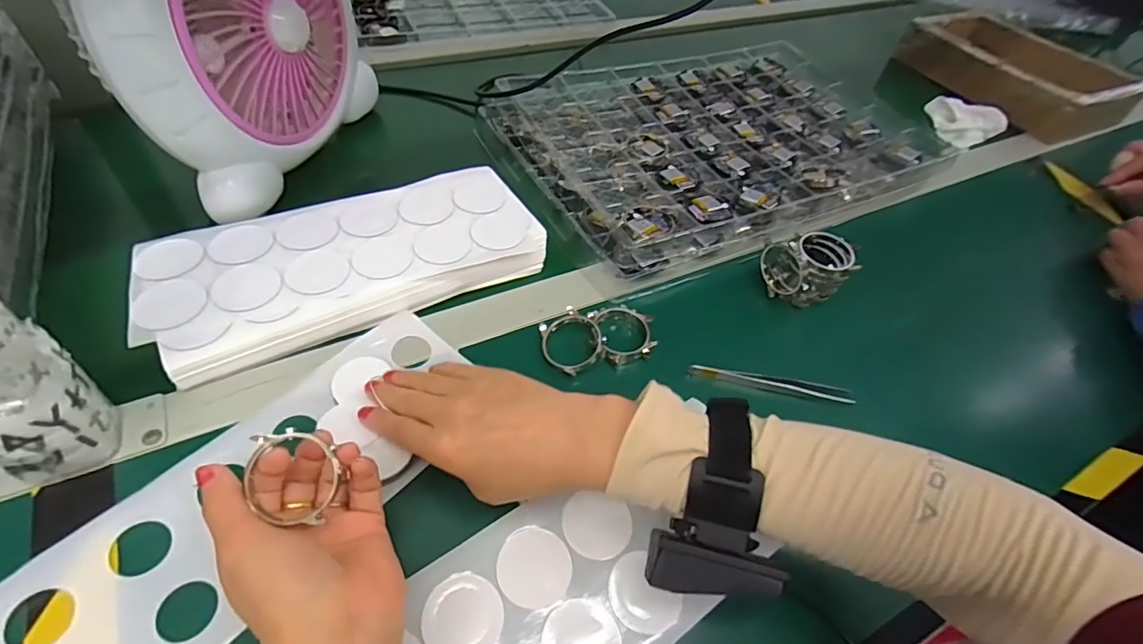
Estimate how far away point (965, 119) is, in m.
0.68
